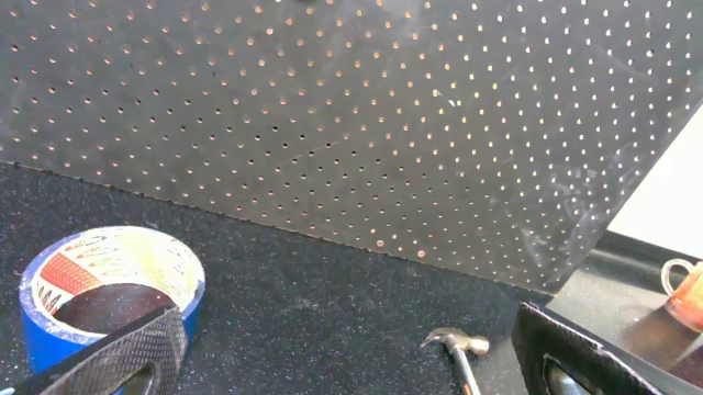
Under the rule 'ignore the blue tape roll at column 55, row 340 unless it is the nearer of it and the hammer at column 459, row 343 to the lens', is the blue tape roll at column 55, row 340 ignored?
no
Which side of centre, right or left, is the only one the blue tape roll at column 55, row 340 is absent from?
right
If the rule is 'grab the hammer at column 459, row 343 unless it is closer to the camera than the blue tape roll at column 55, row 340', should the hammer at column 459, row 343 be grabbed?
yes
